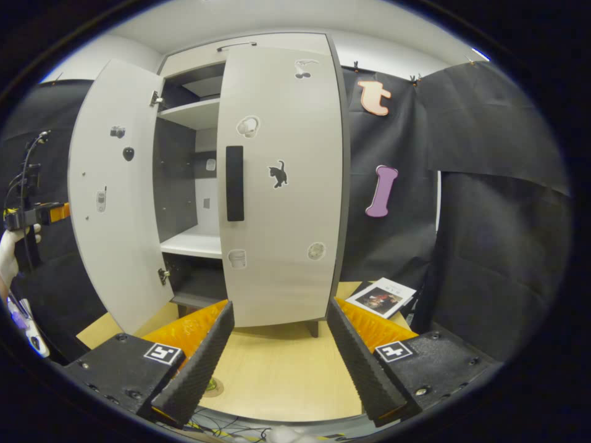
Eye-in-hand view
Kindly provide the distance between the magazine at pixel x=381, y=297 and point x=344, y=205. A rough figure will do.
0.45 m

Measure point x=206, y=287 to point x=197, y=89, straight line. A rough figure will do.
0.82 m

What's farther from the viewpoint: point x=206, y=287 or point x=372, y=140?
point x=372, y=140

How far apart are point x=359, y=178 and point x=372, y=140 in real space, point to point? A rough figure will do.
0.24 m

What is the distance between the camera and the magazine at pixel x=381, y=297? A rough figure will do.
0.61 m

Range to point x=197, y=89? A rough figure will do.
0.50 m

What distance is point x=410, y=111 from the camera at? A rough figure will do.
0.82 m

